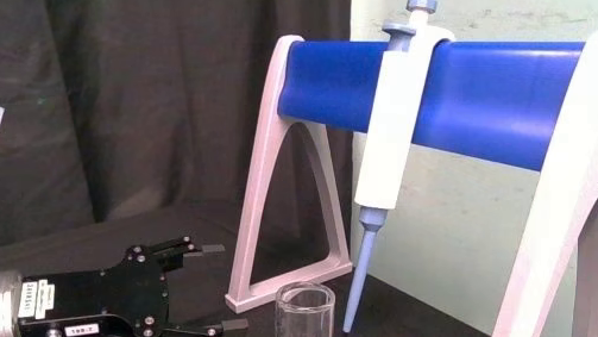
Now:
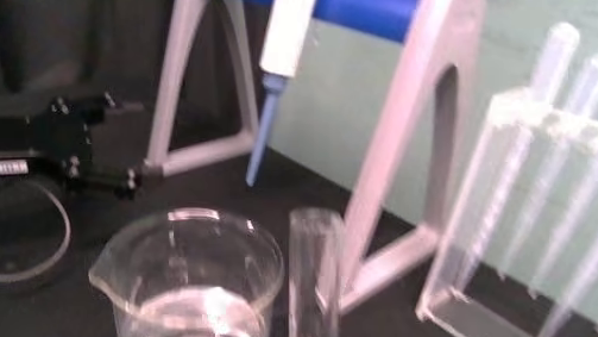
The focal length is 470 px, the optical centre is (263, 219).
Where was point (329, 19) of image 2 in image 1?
[434, 146]
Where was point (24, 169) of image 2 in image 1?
[95, 330]
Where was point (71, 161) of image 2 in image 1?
[146, 322]
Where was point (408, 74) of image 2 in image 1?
[552, 209]
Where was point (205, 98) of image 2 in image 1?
[285, 212]
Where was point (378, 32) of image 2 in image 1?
[500, 158]
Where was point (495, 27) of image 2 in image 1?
out of view
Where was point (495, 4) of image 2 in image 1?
out of view
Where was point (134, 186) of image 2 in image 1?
out of view
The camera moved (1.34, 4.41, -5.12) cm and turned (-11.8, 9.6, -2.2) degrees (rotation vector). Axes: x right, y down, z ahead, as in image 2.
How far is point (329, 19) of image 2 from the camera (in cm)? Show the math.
Match in image 1: (434, 146)
Lens distortion: small
Without the rotation = (434, 146) rotated by (11.8, -9.6, 2.2) degrees = (360, 53)
Disparity in y = 53 - 19 = 34 px
Pixels from centre = 53 - 219 = -166 px
Depth = (focal length * move down - pixels from centre * move ahead) / disparity = (470 * 4.41 - (-166) * (-5.12)) / 34 = (2072.7 - 849.92) / 34 = 1222.78 / 34 = 36.0 cm
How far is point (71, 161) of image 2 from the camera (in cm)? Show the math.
Match in image 1: (146, 322)
Lens distortion: small
Without the rotation = (146, 322) rotated by (11.8, -9.6, 2.2) degrees = (59, 220)
Disparity in y = 220 - 161 = 59 px
Pixels from centre = 220 - 219 = 1 px
Depth = (focal length * move down - pixels from centre * move ahead) / disparity = (470 * 4.41 - 1 * (-5.12)) / 59 = (2072.7 - (-5.12)) / 59 = 2077.82 / 59 = 35.2 cm
